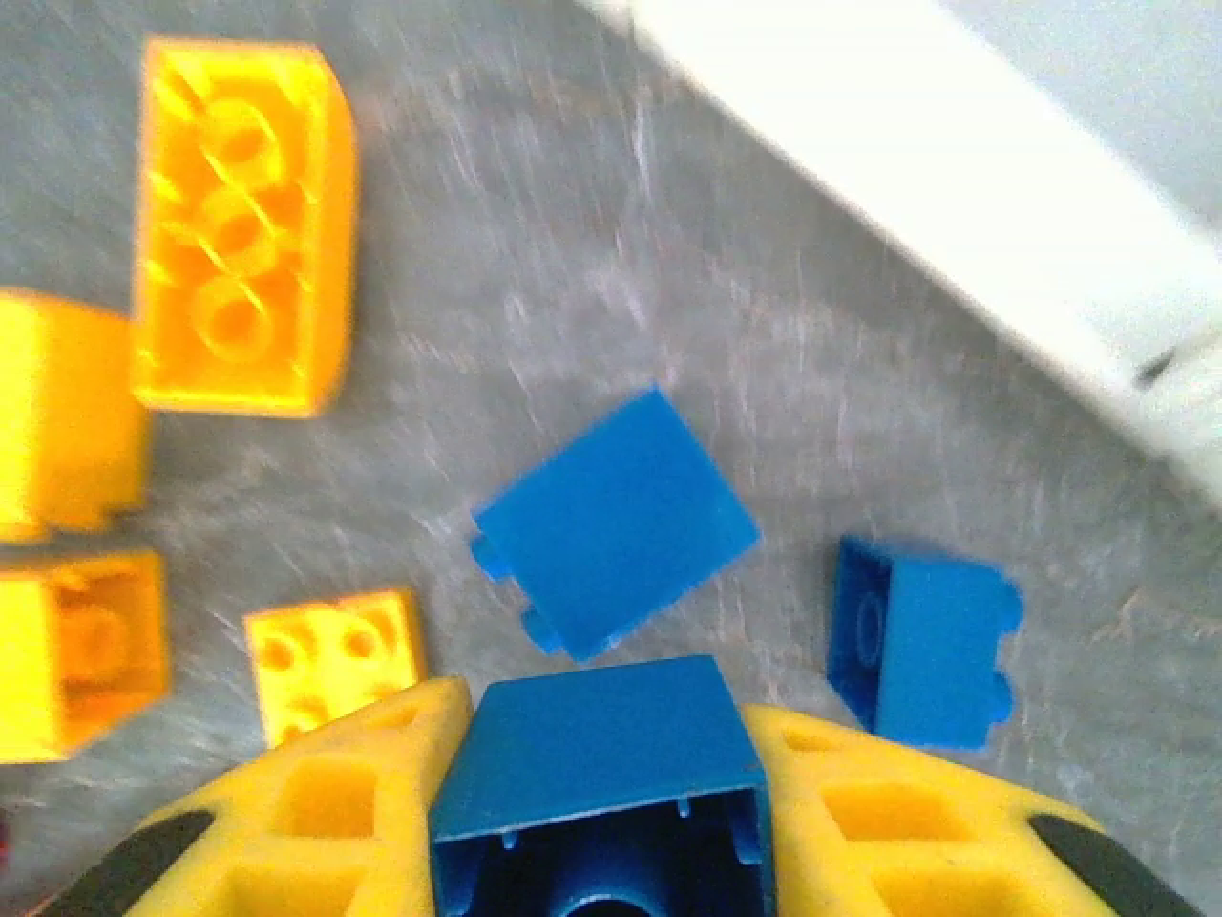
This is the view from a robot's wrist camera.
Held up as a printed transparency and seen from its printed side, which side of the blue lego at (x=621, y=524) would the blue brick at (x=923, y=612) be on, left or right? Right.
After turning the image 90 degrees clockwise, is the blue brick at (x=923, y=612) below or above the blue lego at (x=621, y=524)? Below.
